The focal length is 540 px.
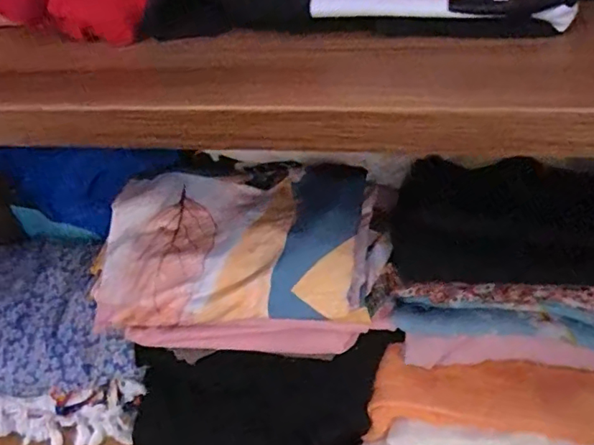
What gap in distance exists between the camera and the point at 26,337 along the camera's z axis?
1.733 ft

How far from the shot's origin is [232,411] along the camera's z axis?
0.536 m

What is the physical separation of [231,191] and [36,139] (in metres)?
0.275

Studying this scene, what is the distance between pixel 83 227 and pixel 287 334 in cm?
31.4

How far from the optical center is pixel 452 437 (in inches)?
16.51

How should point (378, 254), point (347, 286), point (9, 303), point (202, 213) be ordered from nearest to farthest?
point (347, 286)
point (378, 254)
point (202, 213)
point (9, 303)

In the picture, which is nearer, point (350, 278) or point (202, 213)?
point (350, 278)

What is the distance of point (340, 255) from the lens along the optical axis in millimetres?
399

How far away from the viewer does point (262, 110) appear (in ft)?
0.610

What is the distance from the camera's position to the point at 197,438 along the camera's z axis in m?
0.536

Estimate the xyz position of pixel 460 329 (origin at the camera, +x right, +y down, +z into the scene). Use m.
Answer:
(0.128, 0.084, 0.414)

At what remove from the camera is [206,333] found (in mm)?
446

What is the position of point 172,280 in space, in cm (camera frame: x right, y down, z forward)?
(-9.9, 4.7, 43.5)

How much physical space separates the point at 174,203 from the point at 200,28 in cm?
27.2

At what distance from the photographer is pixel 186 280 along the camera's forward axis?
43.2cm

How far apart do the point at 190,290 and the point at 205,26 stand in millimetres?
241

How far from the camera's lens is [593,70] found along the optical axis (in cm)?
18.7

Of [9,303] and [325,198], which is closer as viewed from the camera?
[325,198]

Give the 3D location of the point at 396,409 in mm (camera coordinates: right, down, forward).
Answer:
(80, 150, 426)

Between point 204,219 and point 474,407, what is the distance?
272 millimetres

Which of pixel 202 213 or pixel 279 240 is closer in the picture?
pixel 279 240

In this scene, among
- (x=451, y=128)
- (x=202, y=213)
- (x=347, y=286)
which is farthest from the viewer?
(x=202, y=213)

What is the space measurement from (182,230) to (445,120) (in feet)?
1.095
